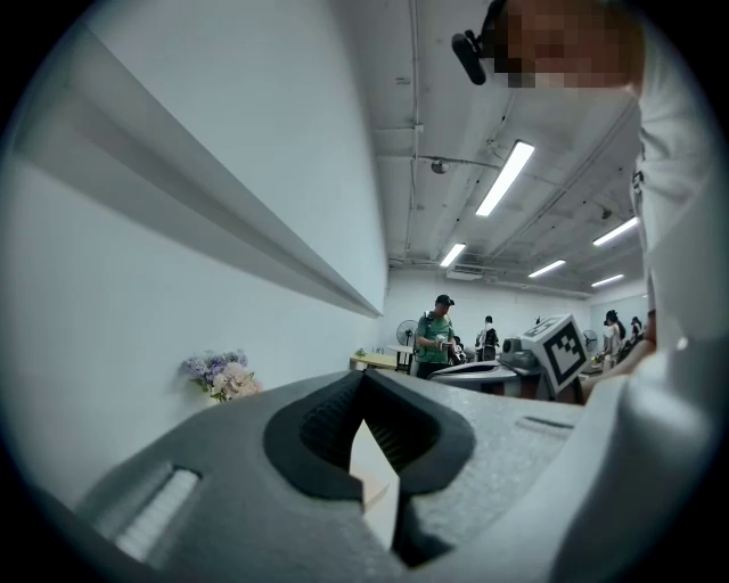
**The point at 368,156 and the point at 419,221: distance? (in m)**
About 2.09 m

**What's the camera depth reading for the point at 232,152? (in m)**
About 0.26 m

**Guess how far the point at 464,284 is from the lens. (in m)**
About 4.80 m

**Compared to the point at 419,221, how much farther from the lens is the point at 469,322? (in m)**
About 1.26 m

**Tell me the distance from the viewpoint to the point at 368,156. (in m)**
About 1.44 m

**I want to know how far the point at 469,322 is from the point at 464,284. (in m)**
About 1.17 m

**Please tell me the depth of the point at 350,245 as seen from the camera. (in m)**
About 1.19 m

